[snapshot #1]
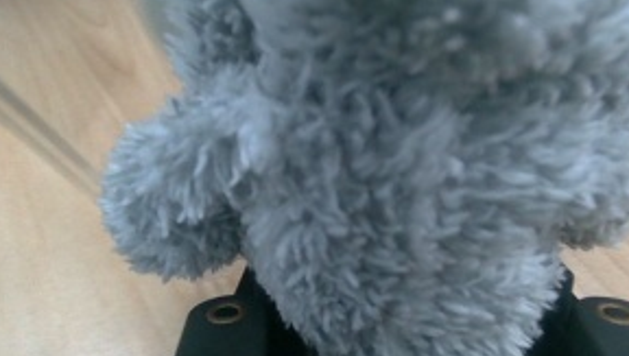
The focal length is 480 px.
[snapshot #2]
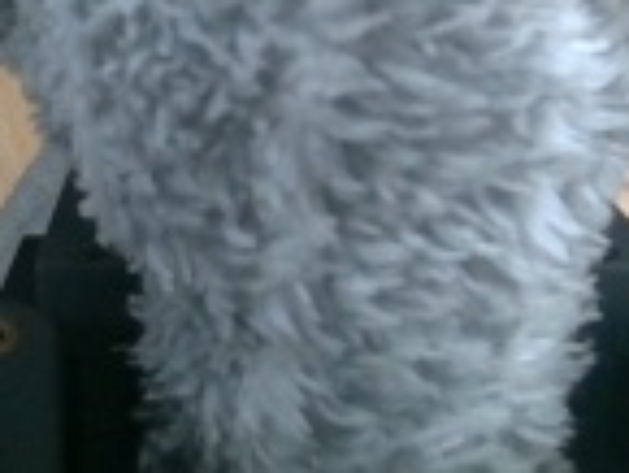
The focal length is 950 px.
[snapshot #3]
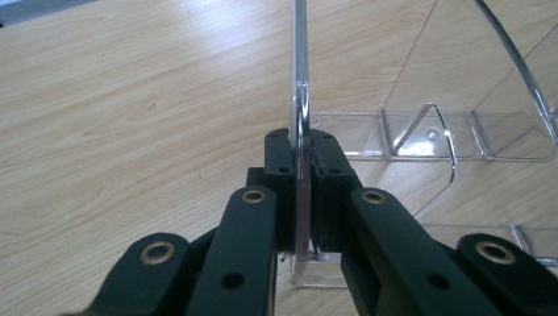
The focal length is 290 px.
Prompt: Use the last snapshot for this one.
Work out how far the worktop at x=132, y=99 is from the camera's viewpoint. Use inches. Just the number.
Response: 10.6

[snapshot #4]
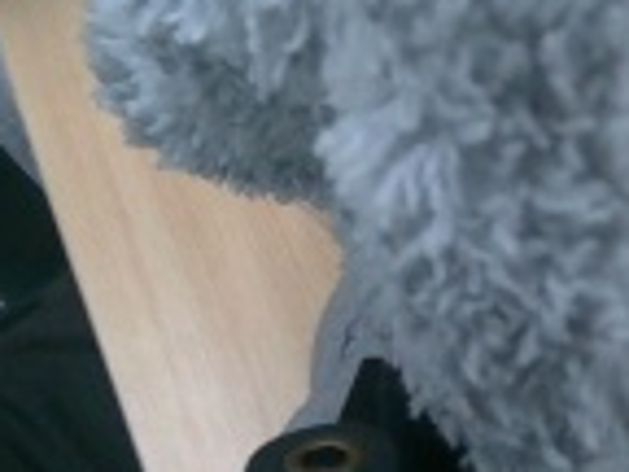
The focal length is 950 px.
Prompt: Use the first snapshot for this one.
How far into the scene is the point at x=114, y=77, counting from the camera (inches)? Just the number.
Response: 9.0

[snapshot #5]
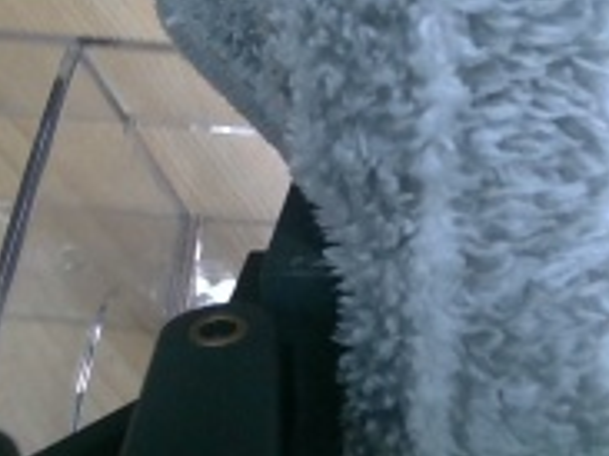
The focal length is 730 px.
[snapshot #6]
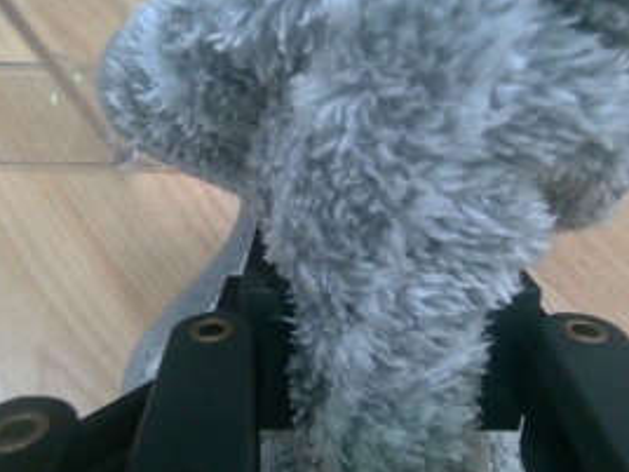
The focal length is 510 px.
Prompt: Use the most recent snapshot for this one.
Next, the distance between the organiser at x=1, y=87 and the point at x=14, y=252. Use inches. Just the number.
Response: 2.7

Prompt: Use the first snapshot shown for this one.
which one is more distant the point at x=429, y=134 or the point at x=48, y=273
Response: point at x=48, y=273

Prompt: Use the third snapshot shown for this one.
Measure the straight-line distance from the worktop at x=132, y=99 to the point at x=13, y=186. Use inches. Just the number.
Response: 4.5

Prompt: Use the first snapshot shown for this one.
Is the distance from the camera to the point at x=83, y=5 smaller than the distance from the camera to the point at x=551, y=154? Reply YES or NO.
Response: NO

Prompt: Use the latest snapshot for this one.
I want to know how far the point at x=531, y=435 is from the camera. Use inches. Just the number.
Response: 2.9

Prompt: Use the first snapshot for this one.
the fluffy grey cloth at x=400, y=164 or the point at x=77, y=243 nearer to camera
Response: fluffy grey cloth at x=400, y=164

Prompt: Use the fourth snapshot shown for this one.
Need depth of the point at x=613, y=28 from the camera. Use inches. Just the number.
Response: 2.3

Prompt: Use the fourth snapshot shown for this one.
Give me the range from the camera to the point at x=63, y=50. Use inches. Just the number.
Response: 13.8

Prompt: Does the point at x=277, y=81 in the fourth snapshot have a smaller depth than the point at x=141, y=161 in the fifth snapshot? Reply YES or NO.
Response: YES

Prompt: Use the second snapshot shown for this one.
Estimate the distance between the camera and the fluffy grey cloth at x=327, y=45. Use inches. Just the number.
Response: 2.4

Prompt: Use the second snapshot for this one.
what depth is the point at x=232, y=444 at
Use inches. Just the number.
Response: 2.9

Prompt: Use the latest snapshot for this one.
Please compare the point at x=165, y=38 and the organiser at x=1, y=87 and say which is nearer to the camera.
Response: point at x=165, y=38

